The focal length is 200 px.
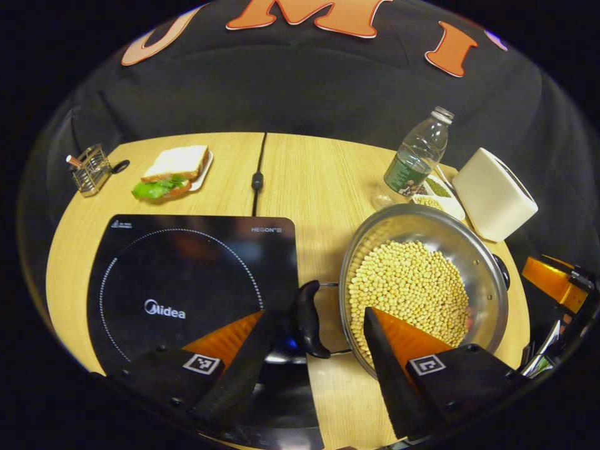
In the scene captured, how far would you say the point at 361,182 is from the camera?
373mm

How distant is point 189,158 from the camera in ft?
0.975

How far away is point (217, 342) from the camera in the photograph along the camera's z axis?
0.091 meters

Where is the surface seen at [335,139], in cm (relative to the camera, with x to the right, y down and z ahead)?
(8.9, -25.2, 47.1)

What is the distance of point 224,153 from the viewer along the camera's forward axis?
1.241 ft

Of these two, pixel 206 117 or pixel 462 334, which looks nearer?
pixel 462 334

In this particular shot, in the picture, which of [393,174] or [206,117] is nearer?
[393,174]

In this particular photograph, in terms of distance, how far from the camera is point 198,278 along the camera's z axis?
172mm

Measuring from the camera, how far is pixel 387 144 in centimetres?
47.0

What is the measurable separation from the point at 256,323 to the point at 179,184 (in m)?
0.260

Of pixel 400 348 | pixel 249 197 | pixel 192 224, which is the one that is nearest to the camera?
pixel 400 348

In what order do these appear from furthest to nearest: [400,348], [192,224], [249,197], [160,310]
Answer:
[249,197]
[192,224]
[160,310]
[400,348]

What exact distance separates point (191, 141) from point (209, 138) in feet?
0.156

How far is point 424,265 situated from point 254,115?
1.655 feet

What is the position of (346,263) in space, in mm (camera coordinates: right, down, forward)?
(44, 41, 182)

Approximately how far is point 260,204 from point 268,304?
0.604ft

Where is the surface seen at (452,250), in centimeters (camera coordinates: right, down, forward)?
(23.9, 4.5, 24.6)

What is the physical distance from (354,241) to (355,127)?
15.64 inches

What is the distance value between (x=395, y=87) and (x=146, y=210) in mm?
574

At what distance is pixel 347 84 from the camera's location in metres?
0.335

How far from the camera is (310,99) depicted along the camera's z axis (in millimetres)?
377

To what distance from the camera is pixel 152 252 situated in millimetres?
177
